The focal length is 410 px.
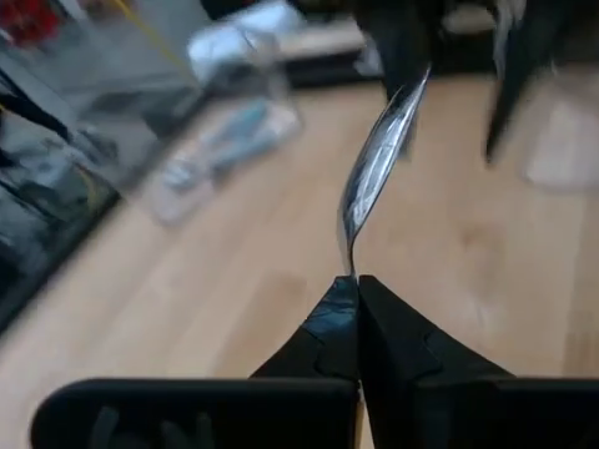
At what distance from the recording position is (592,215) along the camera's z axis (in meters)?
0.28

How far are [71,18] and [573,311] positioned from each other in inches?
217.46

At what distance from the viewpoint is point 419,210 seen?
348mm

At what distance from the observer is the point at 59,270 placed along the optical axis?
0.52 metres

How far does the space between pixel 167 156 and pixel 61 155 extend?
2835 millimetres

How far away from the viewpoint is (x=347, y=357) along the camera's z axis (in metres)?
0.06

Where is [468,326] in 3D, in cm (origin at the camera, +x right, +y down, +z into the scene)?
(11.2, 6.7, 26.3)

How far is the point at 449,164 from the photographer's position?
0.37 meters

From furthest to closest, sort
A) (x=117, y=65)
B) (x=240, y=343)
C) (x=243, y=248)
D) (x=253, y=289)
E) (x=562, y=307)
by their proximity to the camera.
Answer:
(x=117, y=65), (x=243, y=248), (x=253, y=289), (x=240, y=343), (x=562, y=307)

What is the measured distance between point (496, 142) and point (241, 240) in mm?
294

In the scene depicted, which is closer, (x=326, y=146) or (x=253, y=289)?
(x=253, y=289)

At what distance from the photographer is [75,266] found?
1.683ft

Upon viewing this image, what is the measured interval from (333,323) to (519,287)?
23.8cm

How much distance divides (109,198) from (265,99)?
0.853ft

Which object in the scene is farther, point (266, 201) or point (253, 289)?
point (266, 201)

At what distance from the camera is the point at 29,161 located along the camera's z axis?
2.98 meters

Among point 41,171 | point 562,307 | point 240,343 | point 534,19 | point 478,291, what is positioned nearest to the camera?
point 534,19

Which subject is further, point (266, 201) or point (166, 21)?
point (166, 21)

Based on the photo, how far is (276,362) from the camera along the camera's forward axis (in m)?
0.06

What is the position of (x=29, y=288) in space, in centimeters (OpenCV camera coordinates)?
(-33.0, 7.9, 49.7)

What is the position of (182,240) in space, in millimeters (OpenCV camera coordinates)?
(-131, 18, 459)

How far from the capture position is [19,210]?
275.6 cm

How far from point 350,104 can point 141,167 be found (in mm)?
313
